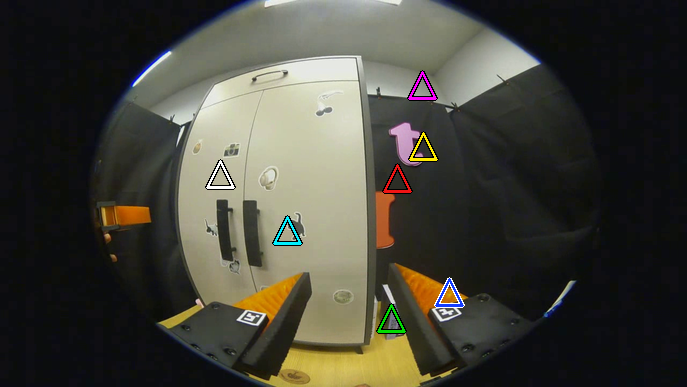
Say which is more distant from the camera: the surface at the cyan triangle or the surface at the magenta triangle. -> The surface at the magenta triangle is further.
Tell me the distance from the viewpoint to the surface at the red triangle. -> Estimated at 82.2 centimetres.
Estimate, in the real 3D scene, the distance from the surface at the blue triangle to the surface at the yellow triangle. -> Estimated: 93.8 centimetres.
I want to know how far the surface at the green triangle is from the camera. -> Roughly 44.0 centimetres from the viewpoint.
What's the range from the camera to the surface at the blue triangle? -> Approximately 7.9 centimetres.
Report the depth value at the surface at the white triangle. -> About 30.1 centimetres.
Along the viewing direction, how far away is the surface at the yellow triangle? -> Estimated at 84.0 centimetres.
